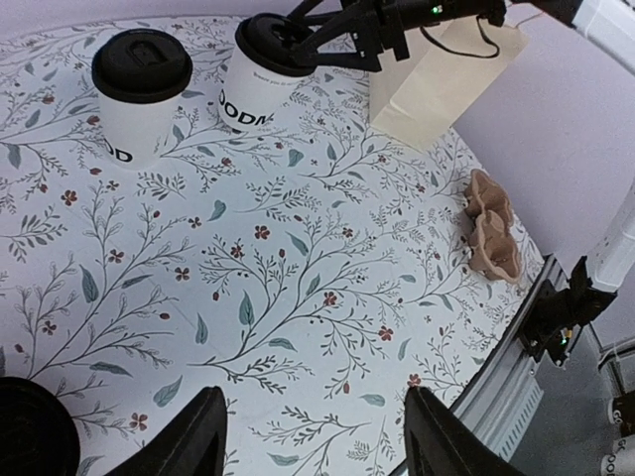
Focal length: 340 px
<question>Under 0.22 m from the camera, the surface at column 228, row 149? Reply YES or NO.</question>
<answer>NO</answer>
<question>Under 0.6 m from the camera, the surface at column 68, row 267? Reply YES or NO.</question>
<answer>YES</answer>
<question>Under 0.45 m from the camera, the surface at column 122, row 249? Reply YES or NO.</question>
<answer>YES</answer>
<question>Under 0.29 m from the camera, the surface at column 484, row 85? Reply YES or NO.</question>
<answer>NO</answer>
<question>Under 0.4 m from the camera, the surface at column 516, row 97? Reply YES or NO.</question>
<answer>NO</answer>
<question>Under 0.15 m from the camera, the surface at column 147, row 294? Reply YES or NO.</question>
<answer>NO</answer>
